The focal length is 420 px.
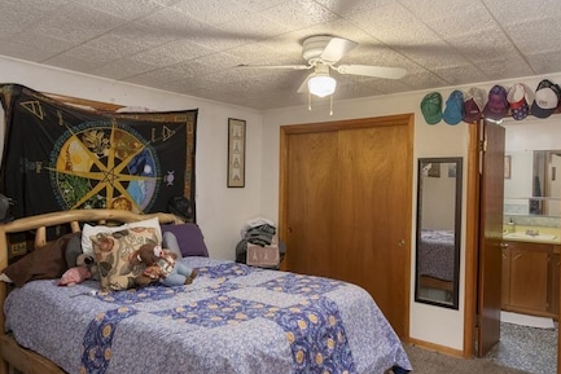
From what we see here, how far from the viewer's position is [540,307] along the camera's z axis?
4.45 metres

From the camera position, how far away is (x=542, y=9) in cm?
197

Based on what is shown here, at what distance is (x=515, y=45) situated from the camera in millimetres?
2493

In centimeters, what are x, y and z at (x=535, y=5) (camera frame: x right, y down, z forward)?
(118, -84, 193)

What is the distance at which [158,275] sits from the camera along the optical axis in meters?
2.70

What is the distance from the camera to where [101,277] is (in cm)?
262

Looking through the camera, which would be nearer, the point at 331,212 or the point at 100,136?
the point at 100,136

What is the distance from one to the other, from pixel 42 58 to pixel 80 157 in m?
0.75

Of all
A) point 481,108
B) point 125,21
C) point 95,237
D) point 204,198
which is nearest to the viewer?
point 125,21

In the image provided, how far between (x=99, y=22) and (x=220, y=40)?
0.66 metres

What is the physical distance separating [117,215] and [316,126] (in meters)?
2.18

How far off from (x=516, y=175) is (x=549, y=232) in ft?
2.54

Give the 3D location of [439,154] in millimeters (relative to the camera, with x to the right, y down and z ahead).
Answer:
(1383, -279, 3620)

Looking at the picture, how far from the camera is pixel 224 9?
81.9 inches

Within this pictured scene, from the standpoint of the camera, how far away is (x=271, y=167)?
488 centimetres

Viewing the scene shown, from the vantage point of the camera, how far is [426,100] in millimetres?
3621

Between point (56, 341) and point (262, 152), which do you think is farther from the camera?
point (262, 152)

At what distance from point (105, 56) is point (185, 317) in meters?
1.89

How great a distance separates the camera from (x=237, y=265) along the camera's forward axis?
10.8 ft

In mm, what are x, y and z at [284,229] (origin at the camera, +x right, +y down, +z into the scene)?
(47, 490, 4784)

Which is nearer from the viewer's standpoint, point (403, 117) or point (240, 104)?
point (403, 117)

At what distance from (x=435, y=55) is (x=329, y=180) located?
6.51 ft

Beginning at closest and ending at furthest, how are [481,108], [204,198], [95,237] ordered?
[95,237]
[481,108]
[204,198]
